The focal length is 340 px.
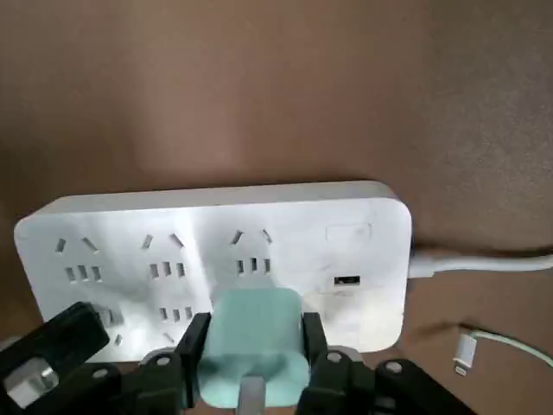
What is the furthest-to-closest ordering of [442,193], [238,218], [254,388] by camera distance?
1. [442,193]
2. [238,218]
3. [254,388]

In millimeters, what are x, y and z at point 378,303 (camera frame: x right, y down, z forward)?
(49, 47, 165)

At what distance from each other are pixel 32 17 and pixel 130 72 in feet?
0.144

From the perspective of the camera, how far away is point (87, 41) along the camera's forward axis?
5.79 inches

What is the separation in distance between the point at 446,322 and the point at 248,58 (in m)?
0.189

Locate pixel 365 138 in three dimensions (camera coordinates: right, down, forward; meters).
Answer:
(0.043, -0.034, 0.164)

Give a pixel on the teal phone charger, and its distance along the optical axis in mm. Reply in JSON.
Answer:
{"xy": [253, 325], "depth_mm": 134}

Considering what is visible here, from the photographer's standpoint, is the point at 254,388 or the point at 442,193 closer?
the point at 254,388

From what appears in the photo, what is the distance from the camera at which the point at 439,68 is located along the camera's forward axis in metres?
0.153

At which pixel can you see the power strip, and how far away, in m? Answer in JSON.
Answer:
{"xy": [303, 225], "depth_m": 0.149}

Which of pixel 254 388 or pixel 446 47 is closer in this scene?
pixel 254 388

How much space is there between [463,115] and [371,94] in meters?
0.047

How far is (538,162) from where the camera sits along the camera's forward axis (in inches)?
6.68

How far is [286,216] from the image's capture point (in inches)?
5.82

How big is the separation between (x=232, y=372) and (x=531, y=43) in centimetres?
19.0

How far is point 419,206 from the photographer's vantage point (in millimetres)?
177

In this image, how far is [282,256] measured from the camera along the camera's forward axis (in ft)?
0.507

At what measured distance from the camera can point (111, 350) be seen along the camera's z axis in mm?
175

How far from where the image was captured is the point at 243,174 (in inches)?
6.67
